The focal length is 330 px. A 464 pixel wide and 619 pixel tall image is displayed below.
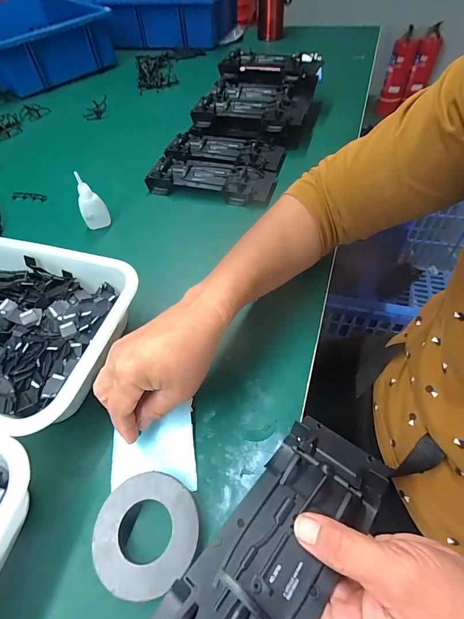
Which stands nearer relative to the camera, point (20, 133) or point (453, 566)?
point (453, 566)

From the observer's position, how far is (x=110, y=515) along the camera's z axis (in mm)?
244

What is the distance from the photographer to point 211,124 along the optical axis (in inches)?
22.71

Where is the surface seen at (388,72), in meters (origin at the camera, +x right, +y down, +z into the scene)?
(0.955, -1.446, 2.004)

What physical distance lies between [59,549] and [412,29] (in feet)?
8.684

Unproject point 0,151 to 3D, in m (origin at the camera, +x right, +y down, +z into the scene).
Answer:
(-0.453, -0.308, 0.622)

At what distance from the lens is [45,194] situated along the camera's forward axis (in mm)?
535

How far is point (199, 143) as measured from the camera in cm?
56.8

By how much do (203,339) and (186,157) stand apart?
0.411m

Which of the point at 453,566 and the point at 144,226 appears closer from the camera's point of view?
the point at 453,566

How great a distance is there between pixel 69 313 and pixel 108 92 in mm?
660

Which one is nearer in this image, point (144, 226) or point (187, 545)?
point (187, 545)

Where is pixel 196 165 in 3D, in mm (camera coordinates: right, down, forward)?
(-58, -234, 526)

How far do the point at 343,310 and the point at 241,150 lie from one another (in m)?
0.453

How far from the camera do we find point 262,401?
1.008ft

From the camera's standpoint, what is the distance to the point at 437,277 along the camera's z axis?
1.337 m

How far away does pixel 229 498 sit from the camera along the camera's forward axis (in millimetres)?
263

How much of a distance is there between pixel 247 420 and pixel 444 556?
0.158 meters

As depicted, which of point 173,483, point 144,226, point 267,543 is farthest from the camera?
point 144,226

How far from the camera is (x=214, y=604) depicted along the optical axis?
0.591 feet

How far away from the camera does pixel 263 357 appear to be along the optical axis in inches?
13.44

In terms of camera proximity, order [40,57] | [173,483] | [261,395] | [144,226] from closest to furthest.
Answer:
1. [173,483]
2. [261,395]
3. [144,226]
4. [40,57]

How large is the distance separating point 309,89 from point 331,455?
25.39 inches
